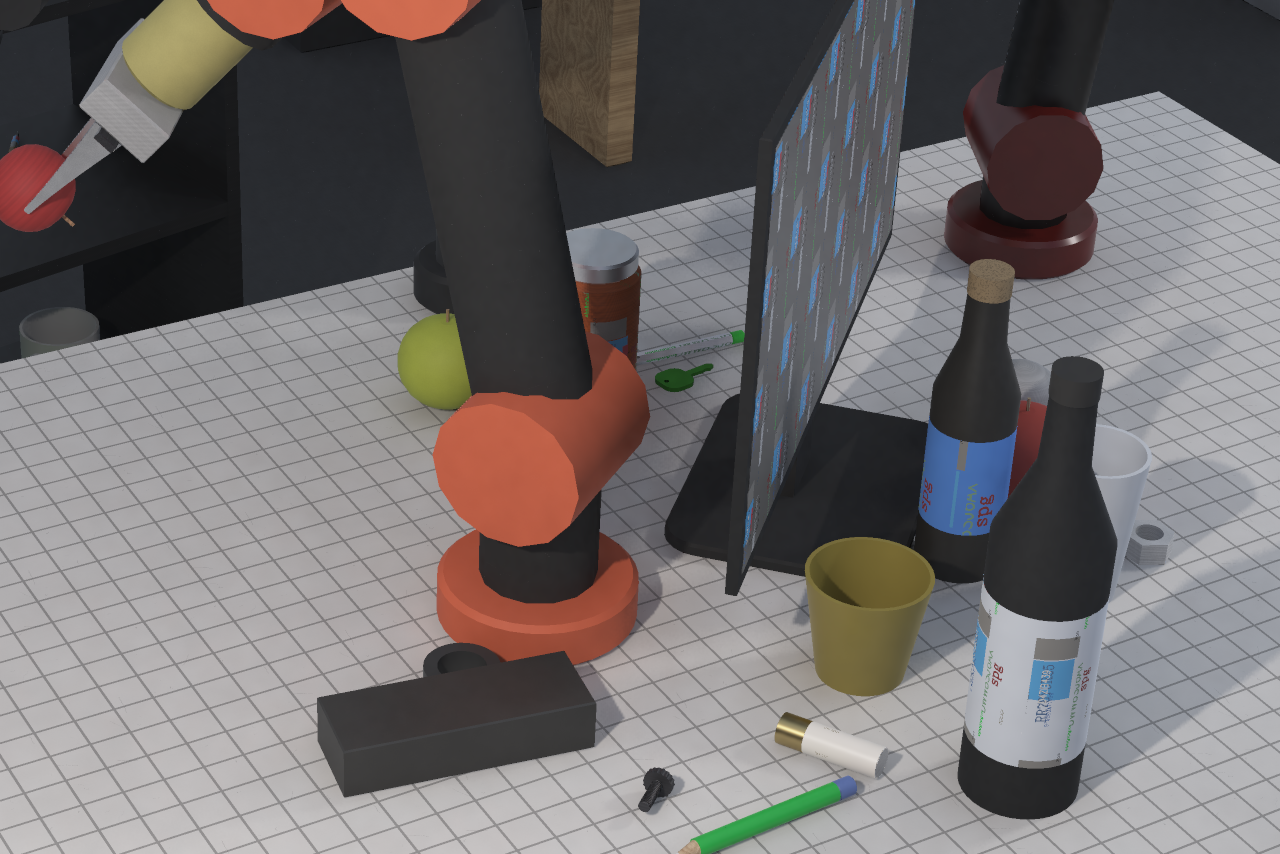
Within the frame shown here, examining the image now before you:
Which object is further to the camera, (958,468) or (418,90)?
(958,468)

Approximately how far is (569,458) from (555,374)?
0.06m

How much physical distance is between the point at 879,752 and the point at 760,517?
0.17m

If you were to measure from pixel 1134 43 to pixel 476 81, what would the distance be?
10.285ft

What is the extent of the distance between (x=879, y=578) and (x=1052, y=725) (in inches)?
8.04

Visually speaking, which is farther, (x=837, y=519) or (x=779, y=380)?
(x=837, y=519)

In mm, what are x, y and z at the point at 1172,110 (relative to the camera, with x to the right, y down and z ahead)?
(493, -293, 2688)

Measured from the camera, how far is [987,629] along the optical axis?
174.6 cm

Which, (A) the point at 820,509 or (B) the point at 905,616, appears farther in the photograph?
(A) the point at 820,509

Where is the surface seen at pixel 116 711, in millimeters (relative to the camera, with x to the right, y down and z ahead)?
(-333, 181, 1844)

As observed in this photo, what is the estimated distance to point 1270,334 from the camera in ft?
7.66

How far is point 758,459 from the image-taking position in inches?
71.99

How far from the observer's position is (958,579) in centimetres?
200.9

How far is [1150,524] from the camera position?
2.06 metres

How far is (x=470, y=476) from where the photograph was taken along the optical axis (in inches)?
72.90

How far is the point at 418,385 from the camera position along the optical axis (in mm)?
2143

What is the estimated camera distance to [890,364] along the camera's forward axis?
7.428ft
